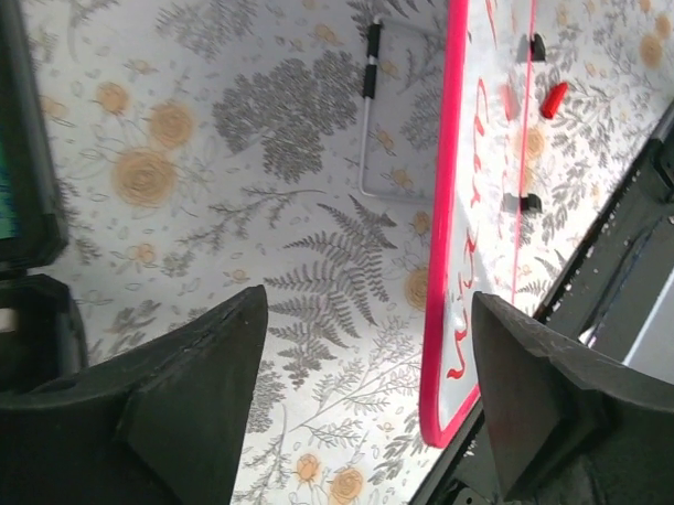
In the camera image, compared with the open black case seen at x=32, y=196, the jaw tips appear lower.
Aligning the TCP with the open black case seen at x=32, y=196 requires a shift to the left.
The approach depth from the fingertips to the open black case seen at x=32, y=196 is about 0.099 metres.
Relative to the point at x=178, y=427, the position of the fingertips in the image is higher.
